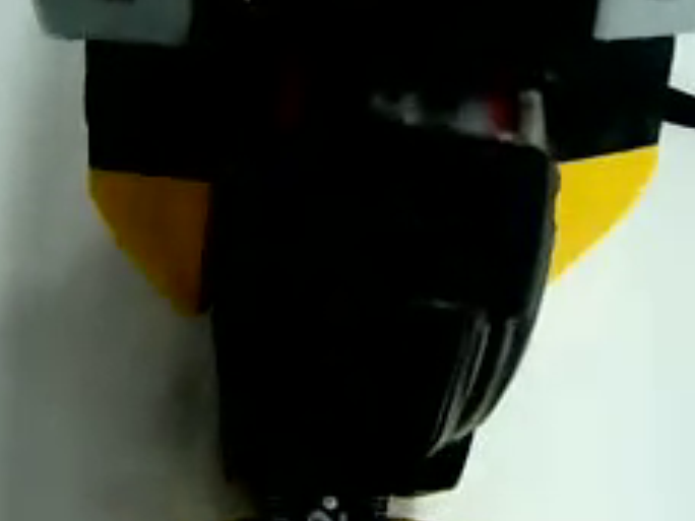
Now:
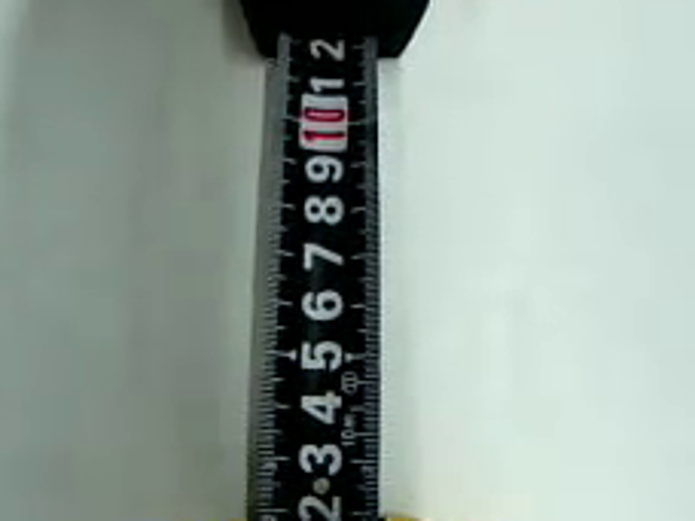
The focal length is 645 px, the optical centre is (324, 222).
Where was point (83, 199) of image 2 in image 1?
out of view
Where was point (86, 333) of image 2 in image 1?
out of view
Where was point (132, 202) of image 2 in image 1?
out of view
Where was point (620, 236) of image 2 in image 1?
out of view
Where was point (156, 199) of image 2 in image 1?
out of view
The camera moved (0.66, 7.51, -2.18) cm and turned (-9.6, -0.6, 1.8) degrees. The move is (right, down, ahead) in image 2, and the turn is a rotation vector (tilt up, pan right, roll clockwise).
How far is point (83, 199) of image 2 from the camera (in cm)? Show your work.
In image 1: out of view, so can't triangulate
Depth: about 15.1 cm
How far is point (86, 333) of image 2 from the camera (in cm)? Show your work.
In image 1: out of view, so can't triangulate
Depth: about 14.1 cm
